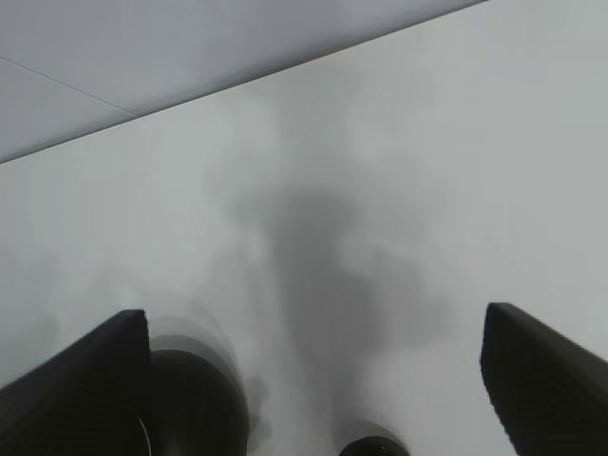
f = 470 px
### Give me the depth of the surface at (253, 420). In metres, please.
Approx. 0.367 m.

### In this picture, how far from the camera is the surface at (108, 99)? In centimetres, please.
Approx. 48.7 cm.

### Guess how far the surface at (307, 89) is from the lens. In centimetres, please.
Approx. 42.1 cm.

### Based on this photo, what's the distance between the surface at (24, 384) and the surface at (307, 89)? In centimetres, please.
Approx. 36.9 cm.

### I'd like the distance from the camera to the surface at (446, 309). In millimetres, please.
Approx. 325 mm.

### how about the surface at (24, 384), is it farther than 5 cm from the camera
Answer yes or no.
Yes.

